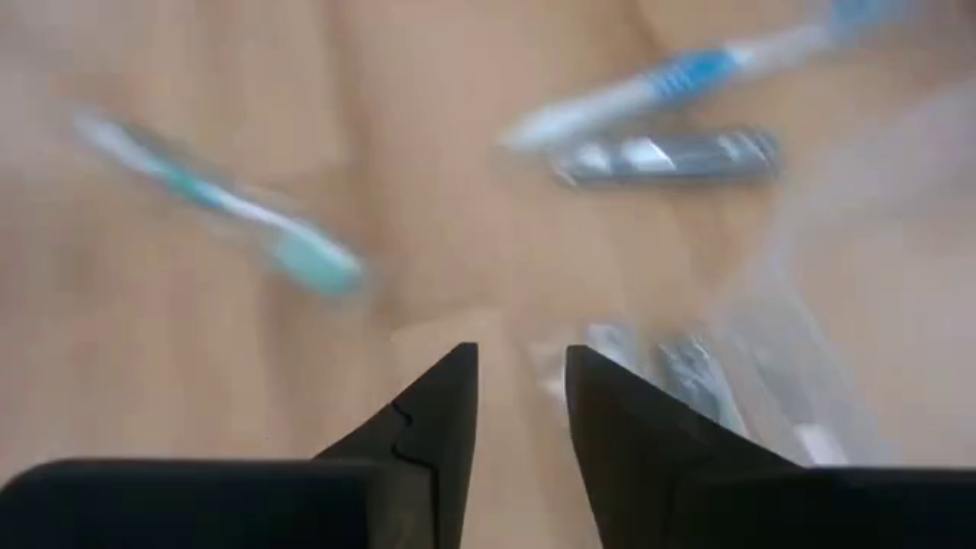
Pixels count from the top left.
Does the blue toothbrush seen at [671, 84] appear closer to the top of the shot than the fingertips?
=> Yes.
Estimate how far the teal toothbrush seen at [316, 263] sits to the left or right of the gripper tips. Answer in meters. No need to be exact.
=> Taken left-right from the claw, the teal toothbrush seen at [316, 263] is located 0.08 meters to the left.
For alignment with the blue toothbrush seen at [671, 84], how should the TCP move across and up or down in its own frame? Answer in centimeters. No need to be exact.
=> Aligning the claw with the blue toothbrush seen at [671, 84] in the gripper's frame takes 6 centimeters to the right and 6 centimeters up.
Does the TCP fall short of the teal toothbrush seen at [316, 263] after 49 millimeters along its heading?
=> yes
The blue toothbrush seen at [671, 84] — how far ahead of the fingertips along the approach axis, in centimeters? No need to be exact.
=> Counting only the direction the gripper points, the blue toothbrush seen at [671, 84] is ahead of the jaw tips by 11 centimeters.
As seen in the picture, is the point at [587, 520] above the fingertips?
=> No.
